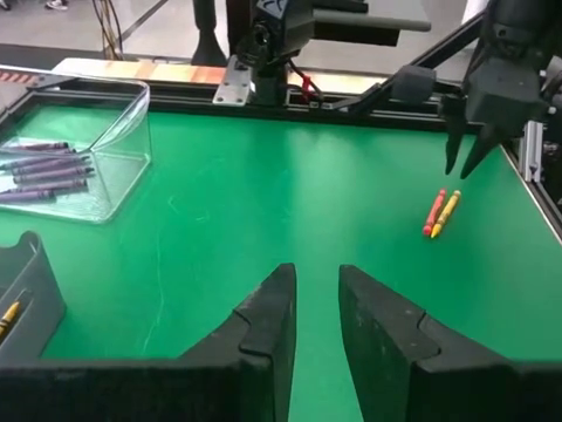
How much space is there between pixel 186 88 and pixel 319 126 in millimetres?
230

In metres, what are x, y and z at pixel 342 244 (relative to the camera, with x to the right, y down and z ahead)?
(0.066, 0.036, 0.408)

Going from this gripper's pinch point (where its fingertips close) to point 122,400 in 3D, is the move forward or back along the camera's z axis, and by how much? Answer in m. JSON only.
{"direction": "back", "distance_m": 0.074}

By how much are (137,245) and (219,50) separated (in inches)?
102.40

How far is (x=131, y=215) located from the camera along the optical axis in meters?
0.429

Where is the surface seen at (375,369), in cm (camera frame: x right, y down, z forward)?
(1.9, 3.1, 7.4)

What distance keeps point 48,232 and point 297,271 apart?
0.882ft

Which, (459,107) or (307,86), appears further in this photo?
(307,86)

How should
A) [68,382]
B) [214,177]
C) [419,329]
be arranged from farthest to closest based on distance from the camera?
[214,177], [419,329], [68,382]

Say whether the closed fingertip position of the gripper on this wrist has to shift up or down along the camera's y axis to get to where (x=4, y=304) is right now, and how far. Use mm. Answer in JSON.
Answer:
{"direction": "down", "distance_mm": 42}

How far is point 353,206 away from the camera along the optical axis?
45.2 centimetres

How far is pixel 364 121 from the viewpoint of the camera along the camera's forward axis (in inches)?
22.95

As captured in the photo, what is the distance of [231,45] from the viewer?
85.2 centimetres

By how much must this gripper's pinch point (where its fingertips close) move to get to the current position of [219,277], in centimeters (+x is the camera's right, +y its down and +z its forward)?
(-7.1, 4.4, 26.1)

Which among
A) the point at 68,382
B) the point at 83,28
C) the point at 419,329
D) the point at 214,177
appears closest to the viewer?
the point at 68,382

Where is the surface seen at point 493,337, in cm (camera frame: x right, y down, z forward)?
(19.0, 11.2, 33.3)

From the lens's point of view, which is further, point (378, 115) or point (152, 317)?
point (378, 115)

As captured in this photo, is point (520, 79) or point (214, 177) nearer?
point (520, 79)

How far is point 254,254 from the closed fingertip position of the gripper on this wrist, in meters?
0.287

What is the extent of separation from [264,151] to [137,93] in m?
0.235

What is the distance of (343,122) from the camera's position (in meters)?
0.586

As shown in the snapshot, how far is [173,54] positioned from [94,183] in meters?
2.691

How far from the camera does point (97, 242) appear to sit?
0.397 meters

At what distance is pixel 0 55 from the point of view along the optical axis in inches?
107.08

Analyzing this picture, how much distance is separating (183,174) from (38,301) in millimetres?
235

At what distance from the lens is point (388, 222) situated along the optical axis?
436 mm

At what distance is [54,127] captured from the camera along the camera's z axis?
0.551 meters
